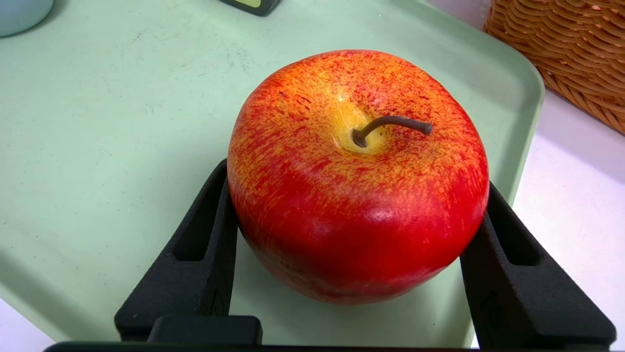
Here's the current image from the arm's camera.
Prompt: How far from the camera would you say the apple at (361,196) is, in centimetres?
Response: 6.9 centimetres.

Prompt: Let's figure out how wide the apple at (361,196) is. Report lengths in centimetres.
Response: 7.0 centimetres.

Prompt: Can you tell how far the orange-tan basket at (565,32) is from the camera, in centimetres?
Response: 18.5 centimetres.

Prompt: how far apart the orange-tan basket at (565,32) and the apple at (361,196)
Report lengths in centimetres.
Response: 20.0 centimetres.

